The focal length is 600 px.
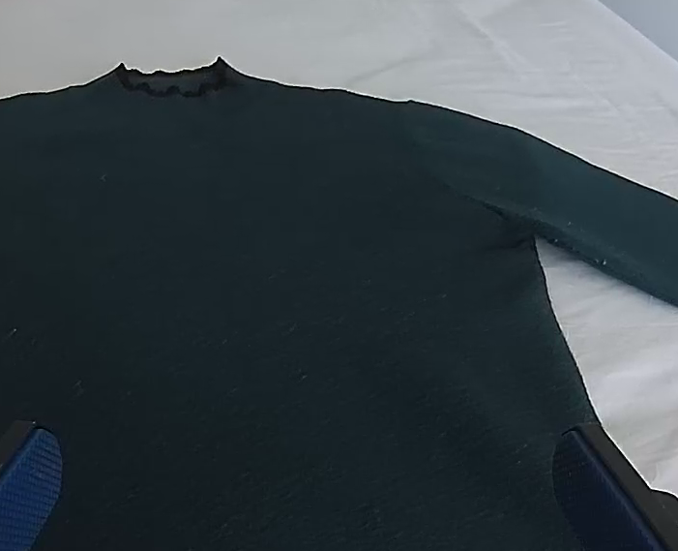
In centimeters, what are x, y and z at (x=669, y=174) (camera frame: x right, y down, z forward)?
(39.4, -11.5, 62.3)

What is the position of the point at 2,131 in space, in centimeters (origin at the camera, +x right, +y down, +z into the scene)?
(-33.2, -14.2, 51.2)

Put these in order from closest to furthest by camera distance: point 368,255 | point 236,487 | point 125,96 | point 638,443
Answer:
1. point 236,487
2. point 638,443
3. point 368,255
4. point 125,96

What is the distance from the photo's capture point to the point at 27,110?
1.784ft

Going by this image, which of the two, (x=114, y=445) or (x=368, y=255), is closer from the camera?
(x=114, y=445)

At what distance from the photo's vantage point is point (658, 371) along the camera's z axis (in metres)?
0.41

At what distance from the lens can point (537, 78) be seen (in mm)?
763

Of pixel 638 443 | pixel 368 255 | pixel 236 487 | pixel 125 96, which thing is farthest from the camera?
pixel 125 96

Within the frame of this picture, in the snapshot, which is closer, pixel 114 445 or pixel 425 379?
pixel 114 445

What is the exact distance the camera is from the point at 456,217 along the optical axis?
50.7cm

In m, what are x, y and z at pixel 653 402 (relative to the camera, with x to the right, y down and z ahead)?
(0.235, 0.095, 0.394)

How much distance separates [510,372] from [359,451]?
127 mm

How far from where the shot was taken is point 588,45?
0.87 metres

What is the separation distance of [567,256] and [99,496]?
41.6 cm

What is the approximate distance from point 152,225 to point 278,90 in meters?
0.26

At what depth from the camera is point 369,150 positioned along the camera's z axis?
0.57 metres

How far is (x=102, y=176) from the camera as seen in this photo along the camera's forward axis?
478mm

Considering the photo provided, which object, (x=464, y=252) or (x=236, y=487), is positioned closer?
(x=236, y=487)

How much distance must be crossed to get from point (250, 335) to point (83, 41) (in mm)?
590

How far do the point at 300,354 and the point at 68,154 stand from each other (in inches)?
11.72

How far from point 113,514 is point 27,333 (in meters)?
0.14

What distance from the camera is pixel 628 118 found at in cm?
71.0

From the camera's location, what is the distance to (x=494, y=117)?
0.67m
